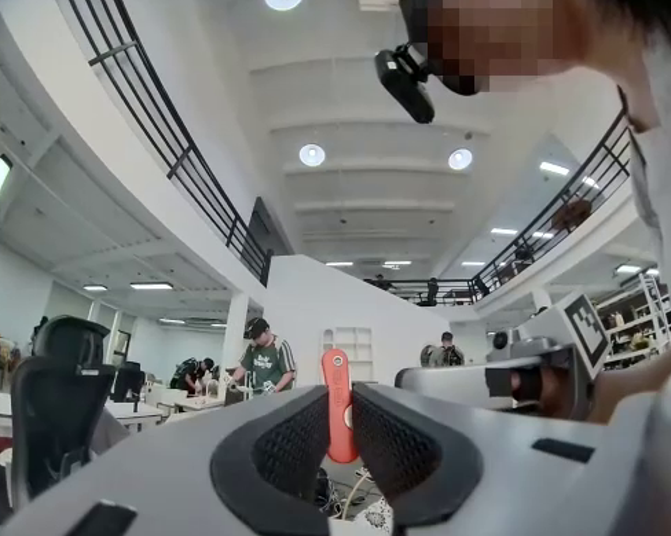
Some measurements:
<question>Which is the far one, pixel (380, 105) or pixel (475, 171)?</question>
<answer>pixel (475, 171)</answer>
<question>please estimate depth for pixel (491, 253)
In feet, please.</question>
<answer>20.4</answer>
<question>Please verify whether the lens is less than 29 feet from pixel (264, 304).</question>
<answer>yes</answer>
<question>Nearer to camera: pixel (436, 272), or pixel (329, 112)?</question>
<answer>pixel (329, 112)</answer>
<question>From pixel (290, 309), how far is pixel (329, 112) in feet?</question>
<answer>13.3</answer>
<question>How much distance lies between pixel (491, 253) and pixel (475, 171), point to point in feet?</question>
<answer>10.6</answer>
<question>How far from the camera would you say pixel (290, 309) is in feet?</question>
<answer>13.0</answer>
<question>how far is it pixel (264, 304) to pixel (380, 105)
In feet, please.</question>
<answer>15.1</answer>
